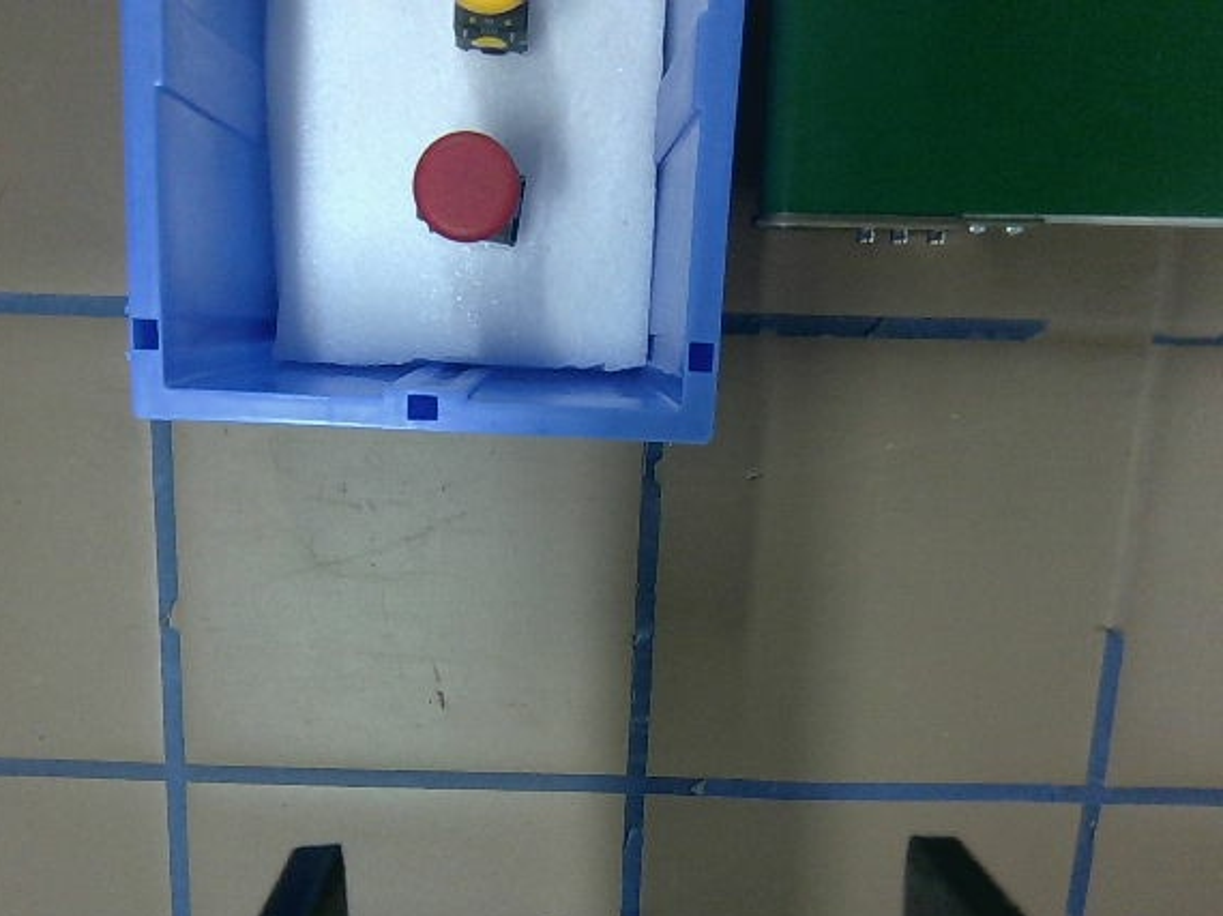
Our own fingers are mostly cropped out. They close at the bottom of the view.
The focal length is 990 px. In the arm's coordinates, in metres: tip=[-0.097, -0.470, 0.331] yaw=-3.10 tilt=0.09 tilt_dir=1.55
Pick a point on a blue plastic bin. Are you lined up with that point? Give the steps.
Blue plastic bin: pixel (200, 234)
Spot straight below the gripper: (571, 507)
Gap right in the image ≈ -0.137 m
Gap up in the image ≈ 0.121 m
Image right, in the arm's axes = (cos(yaw), sin(yaw)) = (cos(-3.10), sin(-3.10)) = (-0.999, -0.042)
Image up, in the arm's axes = (-sin(yaw), cos(yaw)) = (0.042, -0.999)
Move = gap right × image right + gap up × image up = -0.137 × (-0.999, -0.042) + 0.121 × (0.042, -0.999) = (0.142, -0.115) m
New position = tip + move = (-0.097, -0.470) + (0.142, -0.115) = (0.045, -0.585) m
Distance to move = √(0.142² + (-0.115)²) = 0.183 m
Lined up (within 0.02 m)? 0.183 ≥ 0.02, so no
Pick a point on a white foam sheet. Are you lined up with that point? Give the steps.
White foam sheet: pixel (372, 84)
Spot straight below the gripper: (571, 507)
Gap right in the image ≈ -0.084 m
Gap up in the image ≈ 0.188 m
Image right, in the arm's axes = (cos(yaw), sin(yaw)) = (cos(-3.10), sin(-3.10)) = (-0.999, -0.042)
Image up, in the arm's axes = (-sin(yaw), cos(yaw)) = (0.042, -0.999)
Move = gap right × image right + gap up × image up = -0.084 × (-0.999, -0.042) + 0.188 × (0.042, -0.999) = (0.092, -0.184) m
New position = tip + move = (-0.097, -0.470) + (0.092, -0.184) = (-0.005, -0.654) m
Distance to move = √(0.092² + (-0.184)²) = 0.206 m
Lined up (within 0.02 m)? 0.206 ≥ 0.02, so no
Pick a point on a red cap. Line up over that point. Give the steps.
Red cap: pixel (466, 183)
Spot straight below the gripper: (571, 507)
Gap right in the image ≈ -0.039 m
Gap up in the image ≈ 0.138 m
Image right, in the arm's axes = (cos(yaw), sin(yaw)) = (cos(-3.10), sin(-3.10)) = (-0.999, -0.042)
Image up, in the arm's axes = (-sin(yaw), cos(yaw)) = (0.042, -0.999)
Move = gap right × image right + gap up × image up = -0.039 × (-0.999, -0.042) + 0.138 × (0.042, -0.999) = (0.045, -0.136) m
New position = tip + move = (-0.097, -0.470) + (0.045, -0.136) = (-0.052, -0.606) m
Distance to move = √(0.045² + (-0.136)²) = 0.143 m
Lined up to begin with (within 0.02 m)? 0.143 ≥ 0.02, so no
